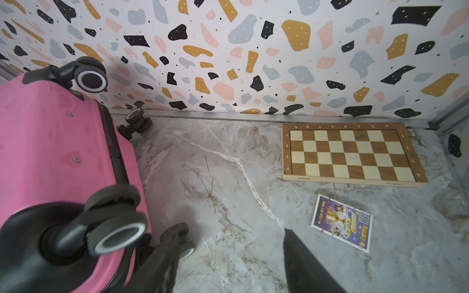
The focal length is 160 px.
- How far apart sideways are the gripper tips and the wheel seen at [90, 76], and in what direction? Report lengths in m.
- 0.256 m to the left
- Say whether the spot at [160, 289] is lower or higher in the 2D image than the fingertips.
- lower
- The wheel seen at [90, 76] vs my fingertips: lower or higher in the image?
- higher
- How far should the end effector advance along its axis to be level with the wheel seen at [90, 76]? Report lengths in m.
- 0.251 m
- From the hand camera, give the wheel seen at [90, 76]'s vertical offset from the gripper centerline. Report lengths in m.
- 0.059 m up
